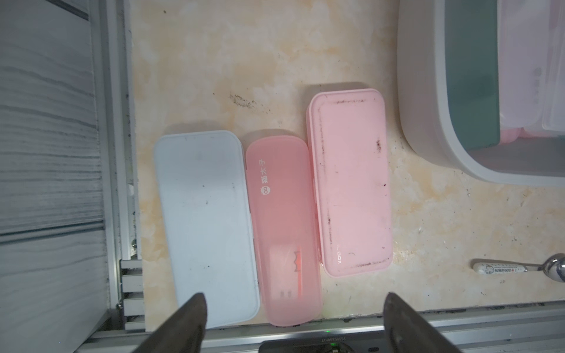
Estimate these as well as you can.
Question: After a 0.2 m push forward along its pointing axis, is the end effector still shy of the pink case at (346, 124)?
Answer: nope

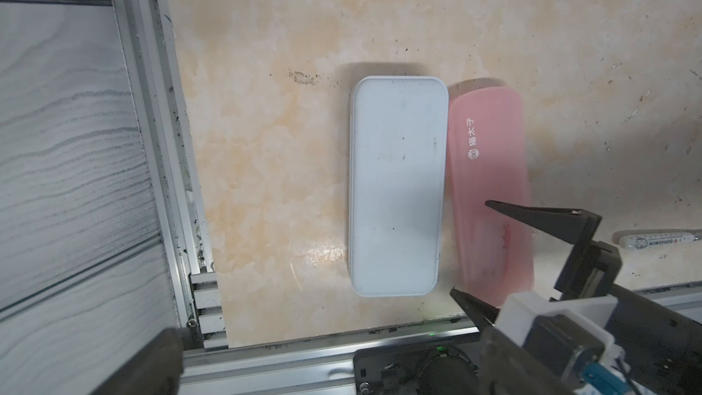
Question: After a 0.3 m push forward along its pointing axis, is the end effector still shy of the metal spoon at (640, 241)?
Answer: nope

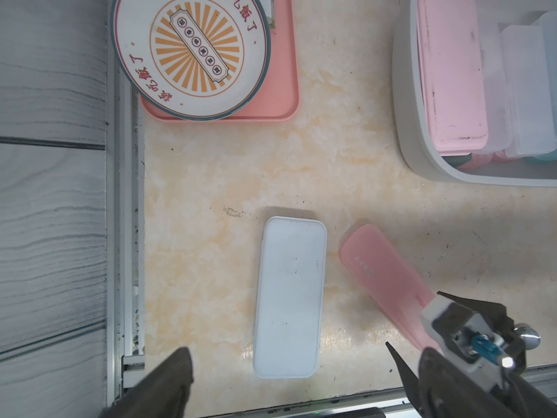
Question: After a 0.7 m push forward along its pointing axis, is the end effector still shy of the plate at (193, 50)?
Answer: nope

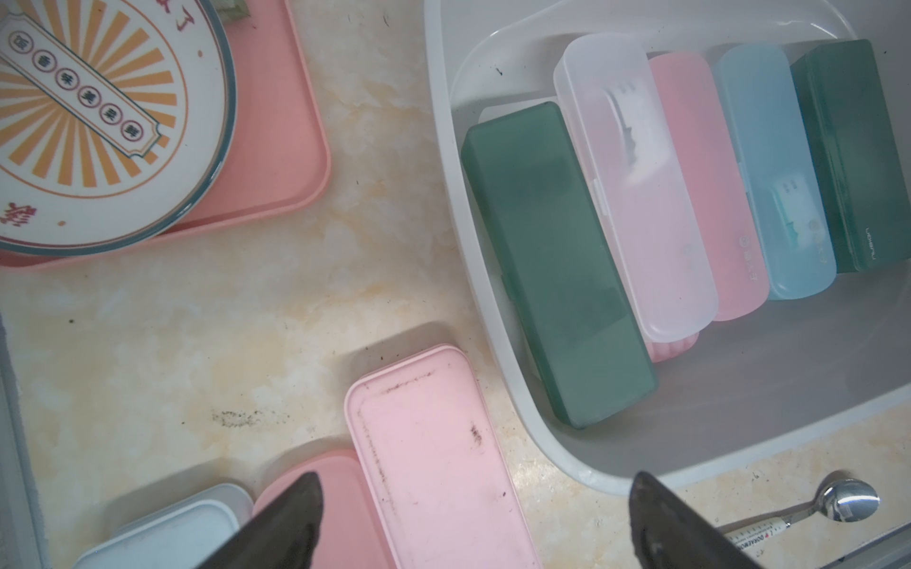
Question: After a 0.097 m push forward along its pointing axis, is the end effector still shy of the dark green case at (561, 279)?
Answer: yep

